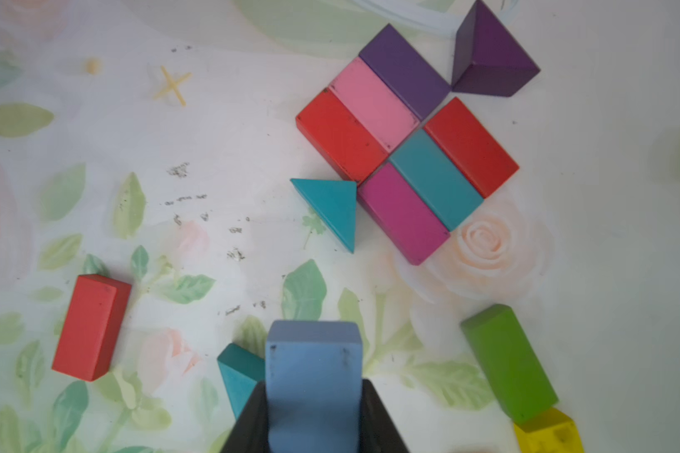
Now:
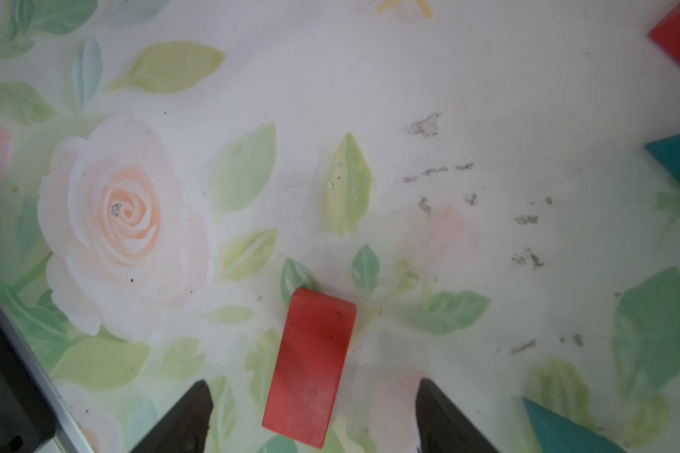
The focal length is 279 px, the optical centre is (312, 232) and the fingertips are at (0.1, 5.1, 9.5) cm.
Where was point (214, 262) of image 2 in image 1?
[36, 256]
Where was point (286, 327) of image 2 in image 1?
[72, 299]
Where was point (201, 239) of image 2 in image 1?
[28, 240]
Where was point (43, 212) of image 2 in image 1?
out of view
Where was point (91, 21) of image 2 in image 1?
out of view
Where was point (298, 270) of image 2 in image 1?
[95, 262]
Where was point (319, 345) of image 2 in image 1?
[94, 310]
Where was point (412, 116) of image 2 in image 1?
[171, 164]
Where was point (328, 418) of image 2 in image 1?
[101, 361]
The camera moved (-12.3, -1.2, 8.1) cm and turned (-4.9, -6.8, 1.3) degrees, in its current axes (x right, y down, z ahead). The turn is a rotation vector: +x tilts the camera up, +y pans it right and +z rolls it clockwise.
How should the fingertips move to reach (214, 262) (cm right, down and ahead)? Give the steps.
In image 1: (36, 256)
Lens distortion: small
With the camera's turn undone = (36, 256) rotated by (4.9, 6.8, -1.3) degrees = (96, 236)
Parallax in x = 96 − 214 = -118 px
Pixels from centre = 96 − 312 = -216 px
Depth = (focal length × move right − pixels from centre × move ahead) ÷ parallax = (279 × (-12.3) − (-216) × 8.1) ÷ (-118) = (-3431.7 − (-1749.6)) ÷ (-118) = -1682.1 ÷ (-118) = 14.3 cm
Right of the camera = (x − centre x) × depth ÷ focal length = (214 − 312) × 14.3 ÷ 279 = -5.0 cm
Down from the camera = (y − centre y) × depth ÷ focal length = (262 − 232) × 14.3 ÷ 279 = 1.5 cm
From the fingertips = (right, down, depth) − fingertips = (-5.0, 1.5, 14.3) − (0.1, 5.1, 9.5) = (-5.1, -3.6, 4.8) cm
Between the fingers? no
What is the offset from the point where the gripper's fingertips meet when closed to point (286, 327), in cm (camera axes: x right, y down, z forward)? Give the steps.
In image 1: (72, 299)
Lens distortion: small
With the camera's turn undone = (72, 299) rotated by (4.9, 6.8, -1.3) degrees = (129, 274)
Parallax in x = 129 − 286 = -157 px
Pixels from centre = 129 − 312 = -183 px
Depth = (focal length × move right − pixels from centre × move ahead) ÷ parallax = (279 × (-12.3) − (-183) × 8.1) ÷ (-157) = (-3431.7 − (-1482.3)) ÷ (-157) = -1949.4 ÷ (-157) = 12.4 cm
Right of the camera ≈ -1.1 cm
Down from the camera ≈ 3.9 cm
From the fingertips = (right, down, depth) − fingertips = (-1.1, 3.9, 12.4) − (0.1, 5.1, 9.5) = (-1.2, -1.2, 2.9) cm
Between the fingers? no
